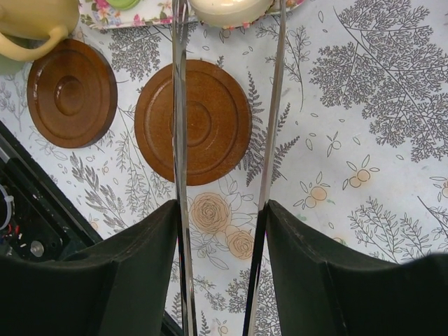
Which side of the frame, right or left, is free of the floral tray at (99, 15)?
right
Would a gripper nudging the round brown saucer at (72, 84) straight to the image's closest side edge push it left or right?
left
